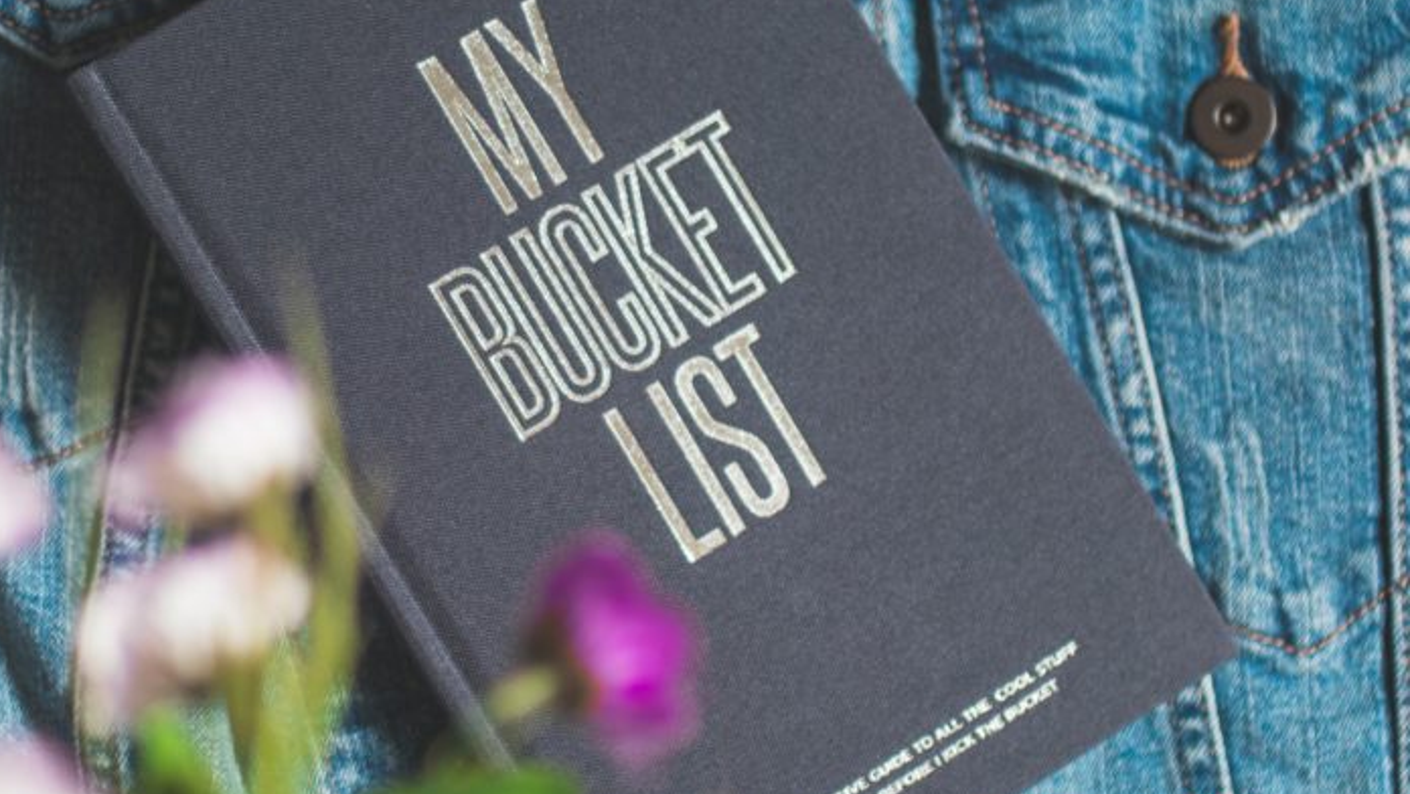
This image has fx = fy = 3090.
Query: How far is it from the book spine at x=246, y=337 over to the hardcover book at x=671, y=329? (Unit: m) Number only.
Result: 0.091
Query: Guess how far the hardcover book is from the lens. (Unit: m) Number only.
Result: 0.667
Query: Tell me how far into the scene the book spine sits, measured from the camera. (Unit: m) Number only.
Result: 0.663
